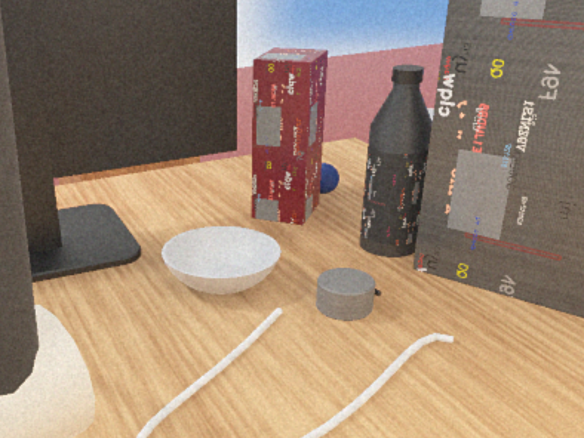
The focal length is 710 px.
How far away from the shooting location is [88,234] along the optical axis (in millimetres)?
794

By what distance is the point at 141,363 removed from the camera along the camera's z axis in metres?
0.582

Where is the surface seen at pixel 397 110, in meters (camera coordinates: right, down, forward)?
(0.101, -0.106, 0.734)

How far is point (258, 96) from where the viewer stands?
0.812 metres

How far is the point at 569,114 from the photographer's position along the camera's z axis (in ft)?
2.081

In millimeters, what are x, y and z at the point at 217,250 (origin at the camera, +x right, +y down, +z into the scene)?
(-81, 34, 756)

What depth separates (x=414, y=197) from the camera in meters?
0.763

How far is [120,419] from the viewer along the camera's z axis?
51.3 cm

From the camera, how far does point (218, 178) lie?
1001 mm

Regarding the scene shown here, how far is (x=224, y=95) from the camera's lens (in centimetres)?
82.0

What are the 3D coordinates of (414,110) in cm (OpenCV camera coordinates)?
(11.7, -10.5, 73.4)

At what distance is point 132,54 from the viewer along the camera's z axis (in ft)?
2.465
